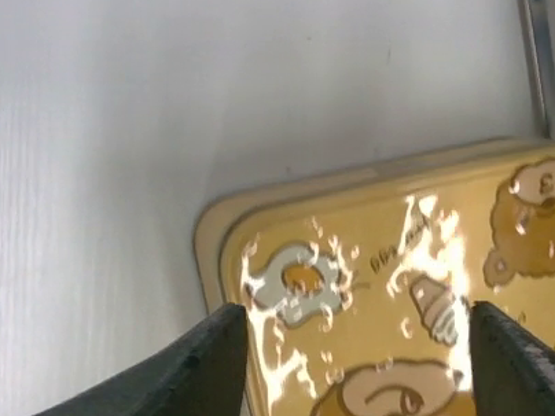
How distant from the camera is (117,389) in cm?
9.5

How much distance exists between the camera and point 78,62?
9.30 inches

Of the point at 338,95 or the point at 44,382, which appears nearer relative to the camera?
the point at 44,382

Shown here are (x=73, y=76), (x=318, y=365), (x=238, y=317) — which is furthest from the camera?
(x=73, y=76)

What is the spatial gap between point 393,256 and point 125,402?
0.14 m

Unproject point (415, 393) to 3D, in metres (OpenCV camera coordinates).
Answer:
(0.055, 0.073, 0.226)

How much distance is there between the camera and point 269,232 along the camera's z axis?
0.20m

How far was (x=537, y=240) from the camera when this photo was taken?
23.0 centimetres

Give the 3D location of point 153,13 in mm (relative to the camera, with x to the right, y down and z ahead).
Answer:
(-47, -75, 241)

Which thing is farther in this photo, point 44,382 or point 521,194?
point 44,382

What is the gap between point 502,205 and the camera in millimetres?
223

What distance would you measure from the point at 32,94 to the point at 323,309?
0.434 ft

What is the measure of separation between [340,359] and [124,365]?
0.307 feet

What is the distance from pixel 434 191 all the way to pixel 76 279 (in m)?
0.14

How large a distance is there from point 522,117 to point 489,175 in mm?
97

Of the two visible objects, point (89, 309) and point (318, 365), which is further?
point (89, 309)

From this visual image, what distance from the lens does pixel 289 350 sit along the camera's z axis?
0.21 metres

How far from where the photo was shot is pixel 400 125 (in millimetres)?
277

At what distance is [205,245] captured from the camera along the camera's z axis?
0.24 m

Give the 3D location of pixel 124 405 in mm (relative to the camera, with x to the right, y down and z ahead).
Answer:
(-21, 28, 86)

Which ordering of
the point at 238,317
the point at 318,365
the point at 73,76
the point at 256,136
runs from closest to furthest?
the point at 238,317 < the point at 318,365 < the point at 73,76 < the point at 256,136

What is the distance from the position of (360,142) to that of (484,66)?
0.253 ft

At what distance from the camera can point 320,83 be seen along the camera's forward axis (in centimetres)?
26.4
